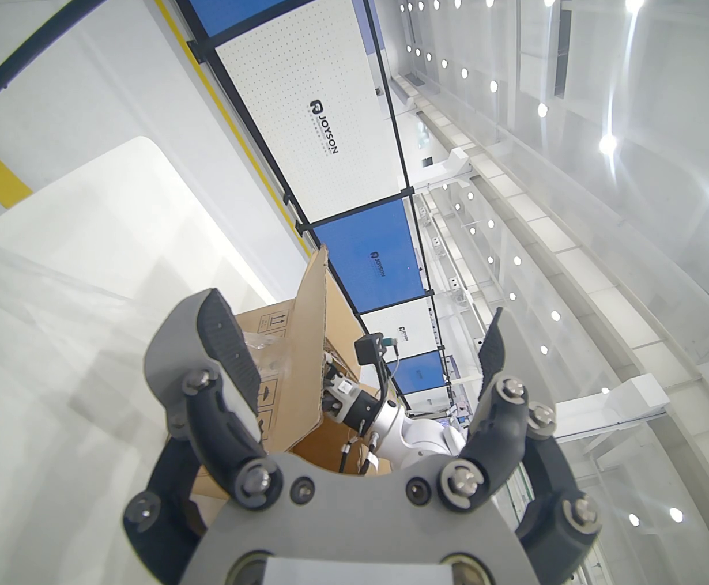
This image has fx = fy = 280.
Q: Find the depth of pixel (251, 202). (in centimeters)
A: 197.5
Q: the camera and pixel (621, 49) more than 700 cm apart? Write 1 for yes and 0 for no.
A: 0
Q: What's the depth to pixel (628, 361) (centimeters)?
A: 391.0
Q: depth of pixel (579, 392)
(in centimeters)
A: 492.0
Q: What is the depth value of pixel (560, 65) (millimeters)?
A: 3951
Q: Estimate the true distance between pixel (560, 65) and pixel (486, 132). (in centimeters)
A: 233.3
